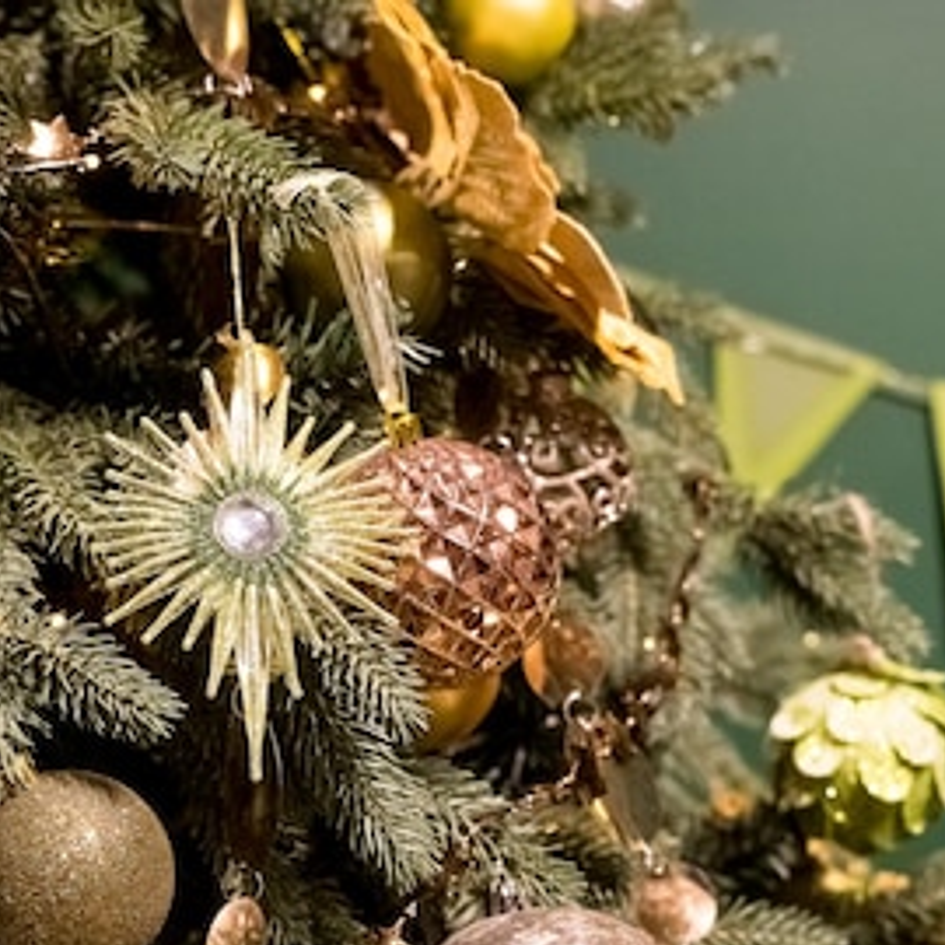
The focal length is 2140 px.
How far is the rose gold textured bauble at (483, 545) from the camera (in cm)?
78.0
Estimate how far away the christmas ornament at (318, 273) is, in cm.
86.0
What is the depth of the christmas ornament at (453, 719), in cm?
85.6
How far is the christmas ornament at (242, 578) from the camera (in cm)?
71.6
